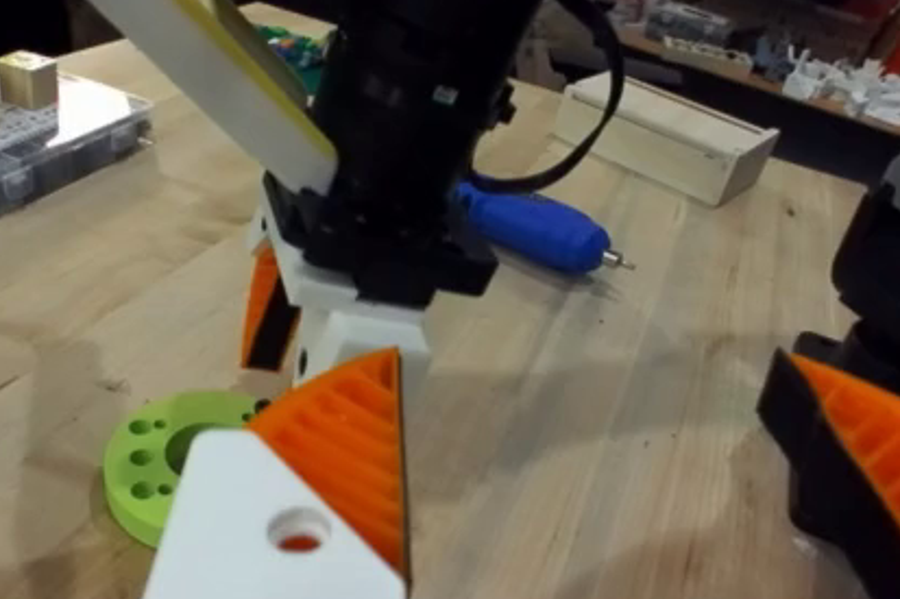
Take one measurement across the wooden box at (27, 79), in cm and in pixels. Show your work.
Actual size: about 3.9 cm
Edge pixels: (25, 52), (30, 107)
Size in pixels = sqrt((30 - 25)^2 + (107 - 52)^2) = 55 px
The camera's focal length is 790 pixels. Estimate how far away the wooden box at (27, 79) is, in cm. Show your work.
Depth = focal length * actual size / size in pixels = 790 * 3.9 / 55 = 56.0 cm
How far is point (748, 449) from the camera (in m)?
0.455
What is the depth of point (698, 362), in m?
0.519
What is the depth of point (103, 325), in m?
0.447
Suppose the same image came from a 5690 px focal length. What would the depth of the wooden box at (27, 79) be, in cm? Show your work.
Depth = focal length * actual size / size in pixels = 5690 * 3.9 / 55 = 403.5 cm
